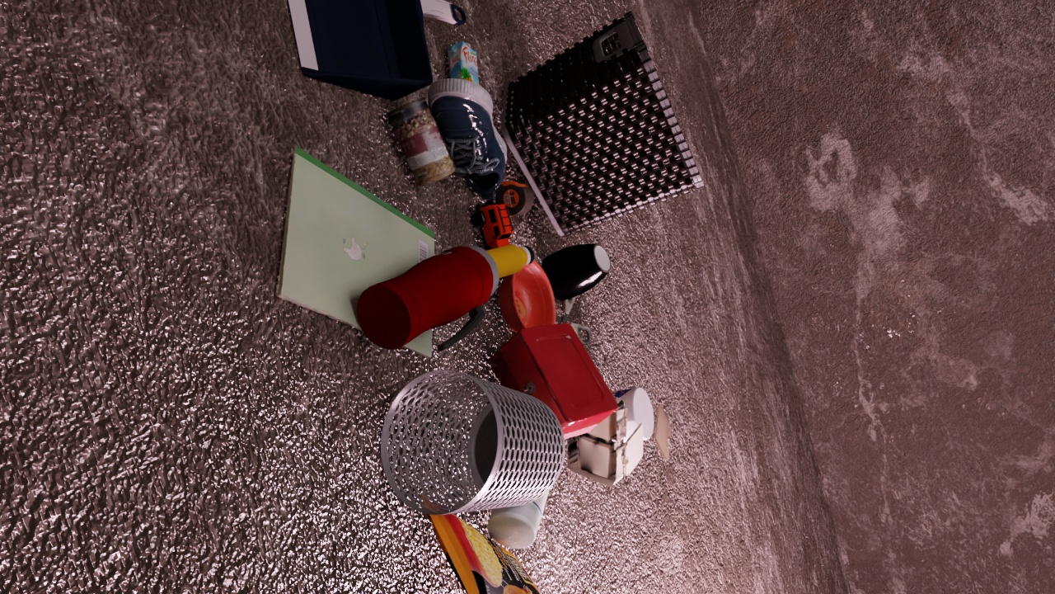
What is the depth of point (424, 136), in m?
0.983
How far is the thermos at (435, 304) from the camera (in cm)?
92.2
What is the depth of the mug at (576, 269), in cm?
130.6
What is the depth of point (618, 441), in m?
1.140
